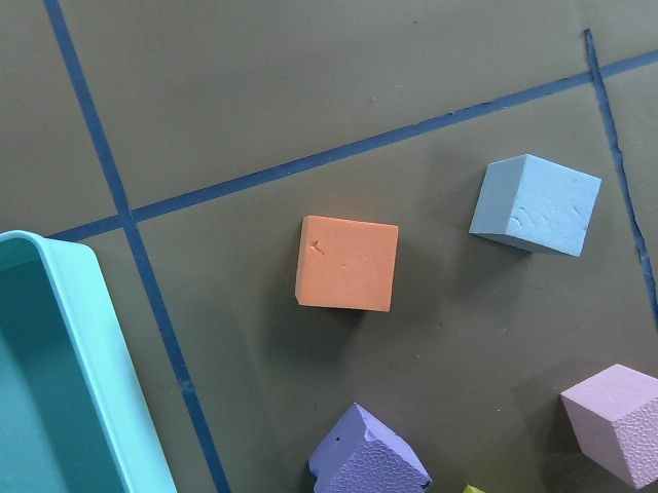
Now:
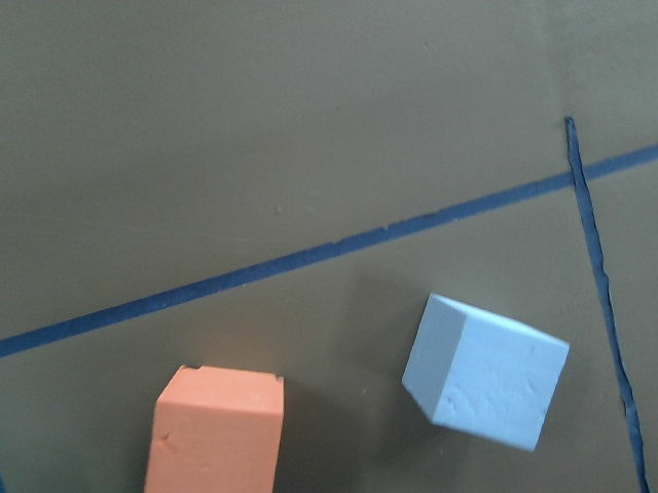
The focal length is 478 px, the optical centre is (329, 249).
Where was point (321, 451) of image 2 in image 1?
[410, 287]
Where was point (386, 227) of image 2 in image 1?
[453, 113]
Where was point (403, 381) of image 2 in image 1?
[471, 230]
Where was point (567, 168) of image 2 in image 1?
[587, 69]
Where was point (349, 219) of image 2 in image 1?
[425, 106]
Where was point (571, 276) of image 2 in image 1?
[593, 151]
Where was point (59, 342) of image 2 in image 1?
[212, 200]
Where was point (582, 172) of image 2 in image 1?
[598, 71]
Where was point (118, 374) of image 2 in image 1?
[257, 225]
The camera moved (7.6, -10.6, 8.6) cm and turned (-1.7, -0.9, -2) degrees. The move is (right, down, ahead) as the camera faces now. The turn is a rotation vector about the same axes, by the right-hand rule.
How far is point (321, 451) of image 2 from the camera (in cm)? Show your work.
In image 1: (410, 287)
Lens distortion: small
With the camera's turn undone = (410, 287) rotated by (1.7, 0.9, 2) degrees = (416, 276)
Parallax in y = 276 − 451 = -175 px
Pixels from centre = 276 − 249 = 27 px
Depth = (focal length × move down − pixels from centre × move ahead) ÷ parallax = (478 × (-10.6) − 27 × 8.6) ÷ (-175) = (-5066.8 − 232.2) ÷ (-175) = -5299 ÷ (-175) = 30.3 cm
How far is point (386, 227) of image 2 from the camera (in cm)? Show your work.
In image 1: (453, 113)
Lens distortion: small
With the camera's turn undone = (453, 113) rotated by (1.7, 0.9, 2) degrees = (467, 102)
Parallax in y = 102 − 227 = -125 px
Pixels from centre = 102 − 249 = -147 px
Depth = (focal length × move down − pixels from centre × move ahead) ÷ parallax = (478 × (-10.6) − (-147) × 8.6) ÷ (-125) = (-5066.8 − (-1264.2)) ÷ (-125) = -3802.6 ÷ (-125) = 30.4 cm
